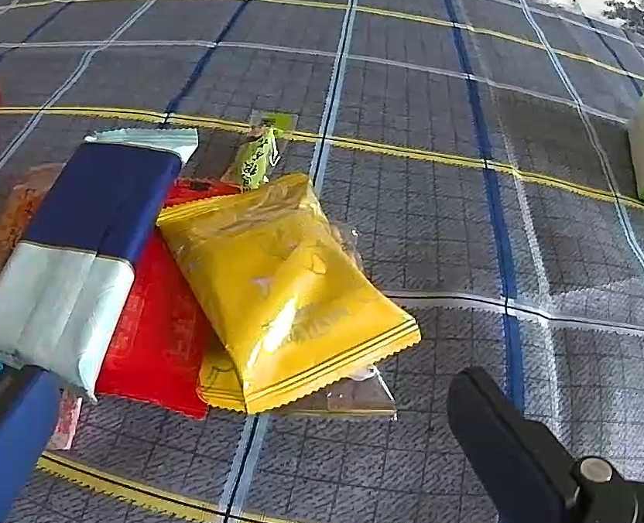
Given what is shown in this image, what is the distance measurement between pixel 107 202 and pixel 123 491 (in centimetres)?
11.4

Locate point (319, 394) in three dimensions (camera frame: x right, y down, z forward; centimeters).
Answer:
(0.0, 5.1, 17.7)

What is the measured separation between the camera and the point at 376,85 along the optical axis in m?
0.329

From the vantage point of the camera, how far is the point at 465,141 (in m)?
0.297

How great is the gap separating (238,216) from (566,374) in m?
0.167

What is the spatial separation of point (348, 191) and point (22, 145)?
217 millimetres

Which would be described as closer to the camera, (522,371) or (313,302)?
(313,302)

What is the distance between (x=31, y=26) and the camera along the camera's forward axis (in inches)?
15.01

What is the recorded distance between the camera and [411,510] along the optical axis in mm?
161

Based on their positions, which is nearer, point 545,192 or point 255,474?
point 255,474

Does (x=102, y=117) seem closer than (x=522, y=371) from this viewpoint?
No

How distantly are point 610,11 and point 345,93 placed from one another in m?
1.036

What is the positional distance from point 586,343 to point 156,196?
0.211 metres

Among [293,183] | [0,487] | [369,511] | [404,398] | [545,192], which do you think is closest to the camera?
[0,487]

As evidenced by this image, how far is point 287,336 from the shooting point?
0.161 metres

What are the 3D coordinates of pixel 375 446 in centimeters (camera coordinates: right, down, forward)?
(2.2, 7.2, 17.7)

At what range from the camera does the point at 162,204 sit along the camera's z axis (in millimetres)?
183

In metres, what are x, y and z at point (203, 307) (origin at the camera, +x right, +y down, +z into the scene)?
(-0.042, 0.017, 0.165)

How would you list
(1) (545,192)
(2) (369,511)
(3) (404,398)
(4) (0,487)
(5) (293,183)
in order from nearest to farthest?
1. (4) (0,487)
2. (2) (369,511)
3. (3) (404,398)
4. (5) (293,183)
5. (1) (545,192)

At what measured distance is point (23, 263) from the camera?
6.03 inches

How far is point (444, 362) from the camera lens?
20.0cm

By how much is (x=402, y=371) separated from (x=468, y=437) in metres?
0.103

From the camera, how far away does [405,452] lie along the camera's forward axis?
0.576 ft
